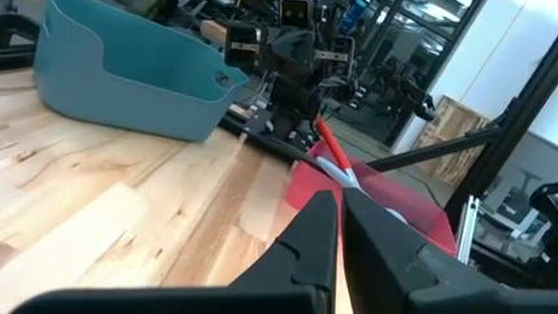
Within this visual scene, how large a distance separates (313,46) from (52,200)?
41.0 centimetres

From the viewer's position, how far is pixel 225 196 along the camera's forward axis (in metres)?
0.548

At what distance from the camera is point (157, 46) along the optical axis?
27.09 inches

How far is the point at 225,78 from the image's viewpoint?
27.49 inches

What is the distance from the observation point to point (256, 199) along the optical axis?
58.3 cm

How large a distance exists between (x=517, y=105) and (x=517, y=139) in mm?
59

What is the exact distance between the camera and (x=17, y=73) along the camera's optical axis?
571 mm

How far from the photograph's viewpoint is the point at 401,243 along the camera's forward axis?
0.074 m

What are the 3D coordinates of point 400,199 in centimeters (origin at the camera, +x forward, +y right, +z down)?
(73.6, 21.5, 7.4)

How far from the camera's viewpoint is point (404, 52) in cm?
465.1

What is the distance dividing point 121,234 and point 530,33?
4.836m

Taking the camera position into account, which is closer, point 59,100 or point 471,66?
point 59,100

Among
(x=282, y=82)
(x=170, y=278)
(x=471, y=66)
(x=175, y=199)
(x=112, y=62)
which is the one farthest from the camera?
(x=471, y=66)

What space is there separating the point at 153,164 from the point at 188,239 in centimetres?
14.1

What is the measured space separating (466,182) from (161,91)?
1.823 feet

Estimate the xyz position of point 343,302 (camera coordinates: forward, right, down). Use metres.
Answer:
(0.459, 0.070, 0.158)

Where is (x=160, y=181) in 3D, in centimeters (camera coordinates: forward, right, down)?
(50.5, -13.9, 2.8)

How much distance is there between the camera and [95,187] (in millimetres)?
437

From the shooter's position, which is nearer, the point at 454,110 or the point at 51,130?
the point at 51,130

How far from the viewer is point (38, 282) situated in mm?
307

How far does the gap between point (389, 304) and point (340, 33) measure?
714 mm

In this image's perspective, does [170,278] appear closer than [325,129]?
Yes

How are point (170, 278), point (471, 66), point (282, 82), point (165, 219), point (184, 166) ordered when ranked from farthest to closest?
point (471, 66) > point (282, 82) > point (184, 166) > point (165, 219) > point (170, 278)
